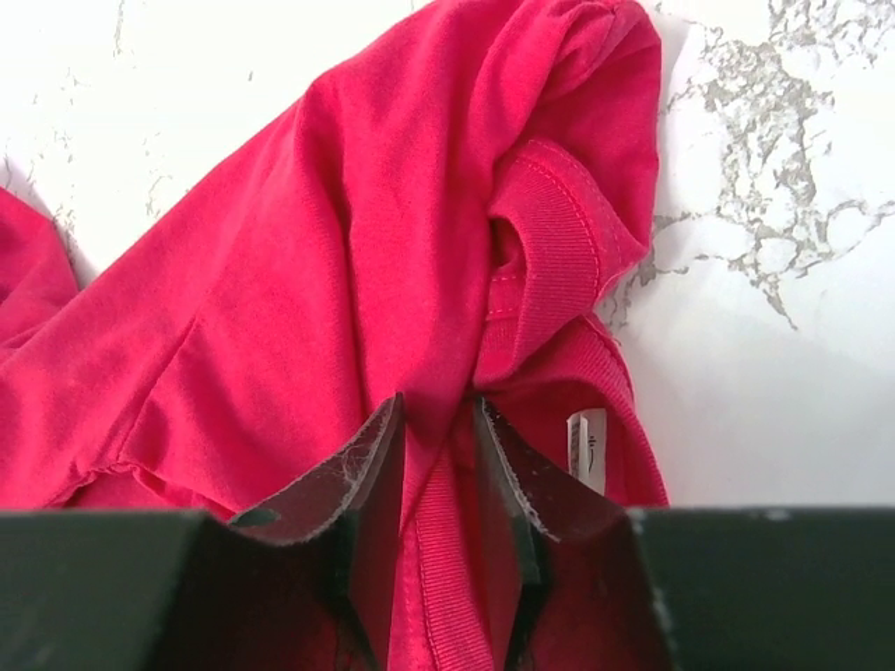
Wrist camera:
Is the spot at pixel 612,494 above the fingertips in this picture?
no

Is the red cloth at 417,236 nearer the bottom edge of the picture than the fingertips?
no

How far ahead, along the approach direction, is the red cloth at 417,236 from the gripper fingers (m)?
0.026

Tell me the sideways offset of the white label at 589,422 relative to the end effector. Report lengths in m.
0.039 to the right

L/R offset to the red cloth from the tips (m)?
0.005 to the left

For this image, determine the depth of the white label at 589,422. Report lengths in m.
0.141

